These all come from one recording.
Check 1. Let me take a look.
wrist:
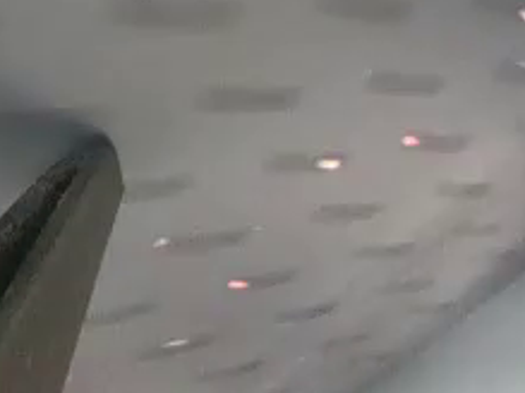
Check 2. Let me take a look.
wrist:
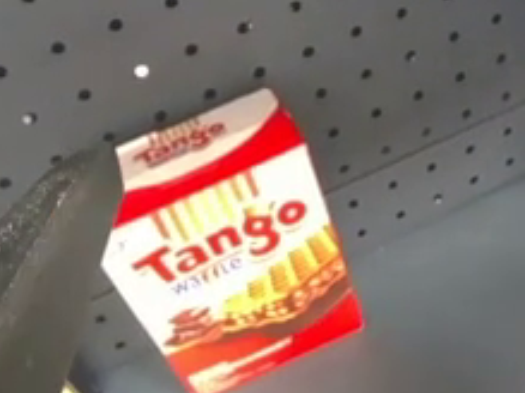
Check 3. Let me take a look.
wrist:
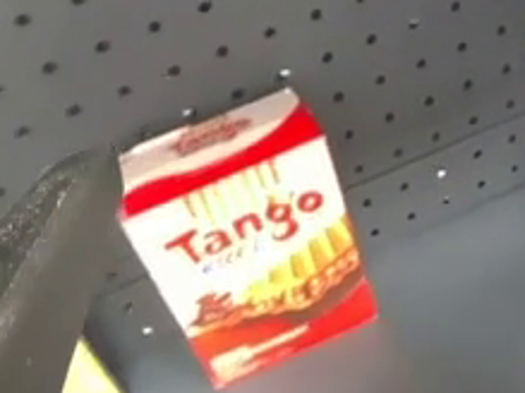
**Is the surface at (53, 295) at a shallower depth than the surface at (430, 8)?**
yep

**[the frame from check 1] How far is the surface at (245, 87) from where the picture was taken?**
13.6 centimetres

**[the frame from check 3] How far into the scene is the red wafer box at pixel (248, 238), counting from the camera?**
39.1 centimetres

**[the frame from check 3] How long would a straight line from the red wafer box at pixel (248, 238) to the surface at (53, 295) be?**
29.6 centimetres

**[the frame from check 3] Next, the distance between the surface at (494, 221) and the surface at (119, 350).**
24.6 centimetres

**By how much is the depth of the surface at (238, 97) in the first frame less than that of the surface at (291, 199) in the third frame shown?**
24.8 centimetres

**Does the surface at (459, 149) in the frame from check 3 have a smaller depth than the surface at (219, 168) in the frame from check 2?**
nope

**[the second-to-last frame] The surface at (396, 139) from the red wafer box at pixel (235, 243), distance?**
12.1 centimetres

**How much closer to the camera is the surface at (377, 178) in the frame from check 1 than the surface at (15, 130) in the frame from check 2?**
18.2 centimetres

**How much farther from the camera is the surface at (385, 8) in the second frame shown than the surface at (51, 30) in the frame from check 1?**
26.5 centimetres

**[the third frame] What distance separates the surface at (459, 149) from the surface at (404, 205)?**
4.8 centimetres

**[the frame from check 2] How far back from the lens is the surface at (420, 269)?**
44.8 centimetres

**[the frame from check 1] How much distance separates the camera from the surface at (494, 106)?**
17.7 centimetres

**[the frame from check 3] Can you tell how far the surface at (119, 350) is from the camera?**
48.2 centimetres

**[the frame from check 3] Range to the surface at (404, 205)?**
48.4 centimetres

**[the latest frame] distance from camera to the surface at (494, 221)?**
48.7 centimetres

